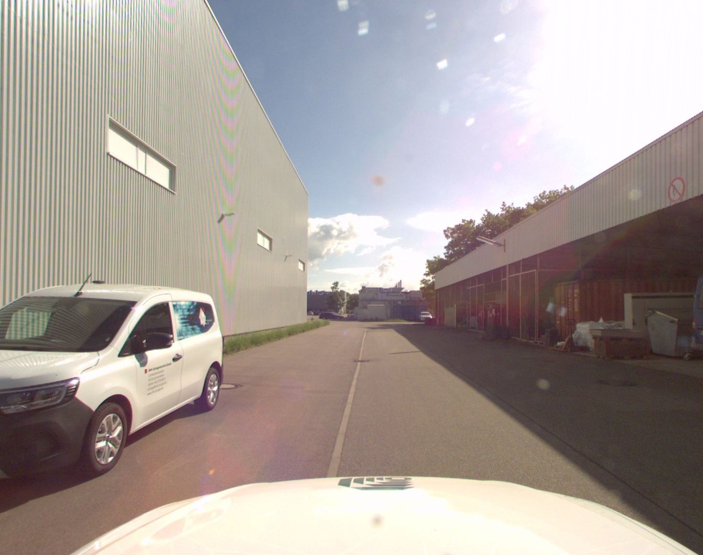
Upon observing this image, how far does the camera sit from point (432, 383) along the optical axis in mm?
9117

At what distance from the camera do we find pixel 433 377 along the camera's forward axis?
1007 centimetres

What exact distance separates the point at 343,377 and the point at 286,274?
2795 cm

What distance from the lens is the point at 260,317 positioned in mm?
29156

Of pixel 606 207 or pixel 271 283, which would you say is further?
pixel 271 283

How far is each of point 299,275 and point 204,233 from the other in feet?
82.0

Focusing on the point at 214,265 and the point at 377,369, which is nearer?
the point at 377,369

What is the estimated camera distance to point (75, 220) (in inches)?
444

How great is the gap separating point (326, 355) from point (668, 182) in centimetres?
1109

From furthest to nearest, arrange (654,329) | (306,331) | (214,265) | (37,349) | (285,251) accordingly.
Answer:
(285,251) → (306,331) → (214,265) → (654,329) → (37,349)

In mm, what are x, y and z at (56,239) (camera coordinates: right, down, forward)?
(-6720, -814, 10607)

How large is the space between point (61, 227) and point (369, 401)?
830 centimetres

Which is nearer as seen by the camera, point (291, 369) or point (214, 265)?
point (291, 369)

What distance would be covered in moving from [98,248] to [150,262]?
8.97ft

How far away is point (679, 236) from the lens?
20.7m

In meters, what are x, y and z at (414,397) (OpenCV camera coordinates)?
(1.12, 2.10, 7.73)

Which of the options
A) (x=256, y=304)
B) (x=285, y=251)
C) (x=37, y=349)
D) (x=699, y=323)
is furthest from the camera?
(x=285, y=251)

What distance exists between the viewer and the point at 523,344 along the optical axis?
18.7 metres

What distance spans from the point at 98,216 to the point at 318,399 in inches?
330

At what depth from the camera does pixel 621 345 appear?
12578mm

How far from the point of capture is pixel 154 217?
602 inches

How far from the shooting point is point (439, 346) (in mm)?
19130

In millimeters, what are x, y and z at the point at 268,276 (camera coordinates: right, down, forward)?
(-5739, -2, 31514)
